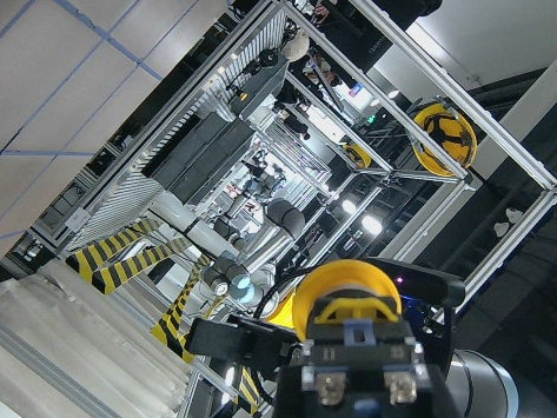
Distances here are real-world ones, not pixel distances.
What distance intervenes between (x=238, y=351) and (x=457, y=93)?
1098mm

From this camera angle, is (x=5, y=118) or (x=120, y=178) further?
(x=120, y=178)

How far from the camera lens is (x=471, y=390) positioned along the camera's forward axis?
1.416 feet

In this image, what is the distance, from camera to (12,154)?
0.918 m

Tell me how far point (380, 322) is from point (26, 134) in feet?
2.888

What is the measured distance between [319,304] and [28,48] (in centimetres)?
66.2

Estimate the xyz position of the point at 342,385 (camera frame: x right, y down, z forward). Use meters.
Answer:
(0.015, 0.040, 0.124)

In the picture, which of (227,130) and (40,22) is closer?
(40,22)

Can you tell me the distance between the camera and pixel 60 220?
1948 mm

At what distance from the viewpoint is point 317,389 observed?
12.3 cm

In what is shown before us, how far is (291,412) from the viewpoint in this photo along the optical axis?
0.123 meters

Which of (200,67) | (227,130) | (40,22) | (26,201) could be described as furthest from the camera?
(227,130)

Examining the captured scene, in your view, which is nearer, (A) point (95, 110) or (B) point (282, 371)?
(B) point (282, 371)

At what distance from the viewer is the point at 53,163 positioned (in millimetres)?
1128

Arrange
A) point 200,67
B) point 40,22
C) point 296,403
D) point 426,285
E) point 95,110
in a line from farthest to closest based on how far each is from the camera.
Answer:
1. point 200,67
2. point 95,110
3. point 40,22
4. point 426,285
5. point 296,403

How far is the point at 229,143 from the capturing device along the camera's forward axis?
217.5 centimetres

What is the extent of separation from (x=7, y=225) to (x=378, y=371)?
1.220m

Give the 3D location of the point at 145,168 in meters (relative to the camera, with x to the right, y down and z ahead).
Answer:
(-0.505, -0.153, 2.119)

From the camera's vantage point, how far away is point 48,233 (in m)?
1.928

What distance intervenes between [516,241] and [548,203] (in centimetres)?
15.2

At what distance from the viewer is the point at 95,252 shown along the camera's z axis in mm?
2239

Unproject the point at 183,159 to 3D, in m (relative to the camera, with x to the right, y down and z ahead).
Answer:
(-0.373, -0.195, 2.172)

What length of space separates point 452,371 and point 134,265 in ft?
7.258
